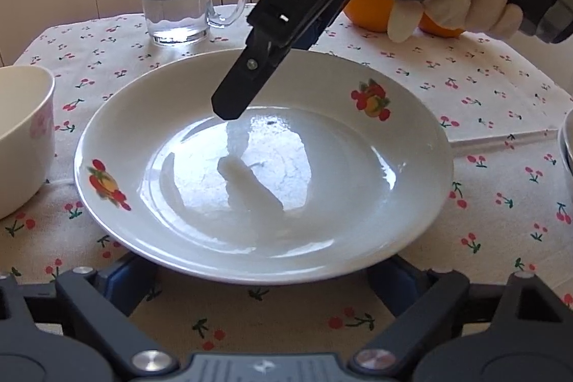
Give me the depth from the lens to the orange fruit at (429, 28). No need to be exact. 37cm.
